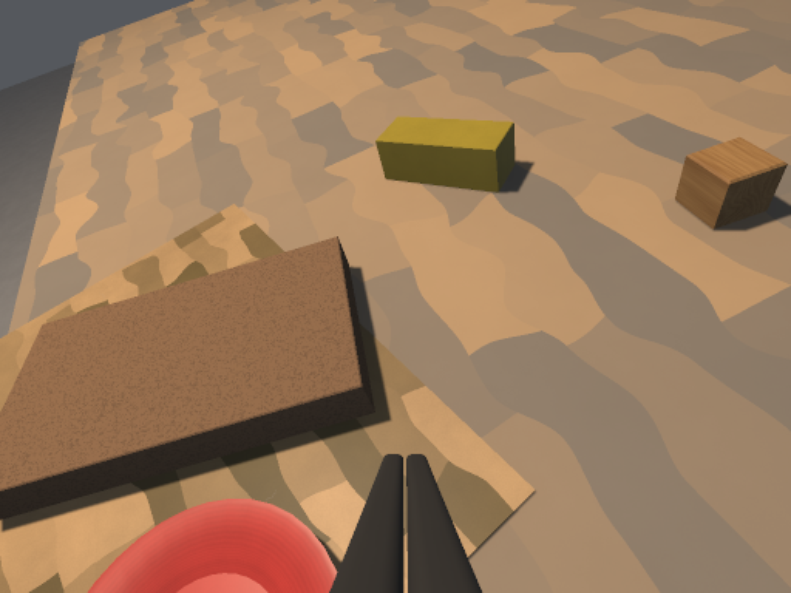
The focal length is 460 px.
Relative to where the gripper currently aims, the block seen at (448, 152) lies 0.036 m right and 0.098 m up.
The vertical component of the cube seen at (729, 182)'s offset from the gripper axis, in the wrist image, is 0.069 m up.
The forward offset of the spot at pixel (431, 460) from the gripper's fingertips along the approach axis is 0.130 m.
